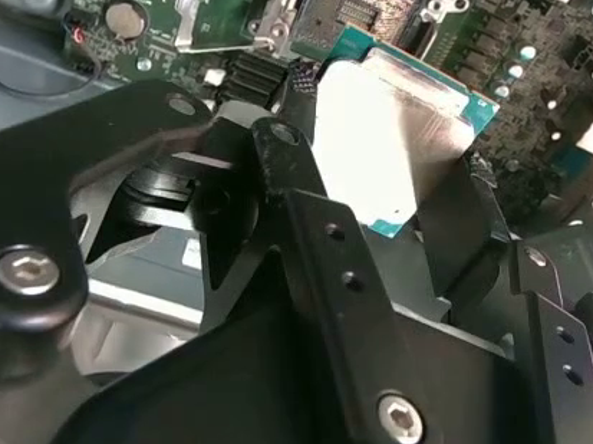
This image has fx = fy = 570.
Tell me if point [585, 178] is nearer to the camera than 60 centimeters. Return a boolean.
true
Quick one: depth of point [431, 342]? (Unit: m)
Depth: 0.083 meters.
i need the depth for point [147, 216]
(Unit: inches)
Somewhere near 4.2 inches.
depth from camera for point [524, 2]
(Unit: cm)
Around 27.8 centimeters.
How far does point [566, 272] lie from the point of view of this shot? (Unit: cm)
Maybe 29.1 centimeters.
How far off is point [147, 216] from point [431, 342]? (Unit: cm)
Straight line: 5.6 centimeters.
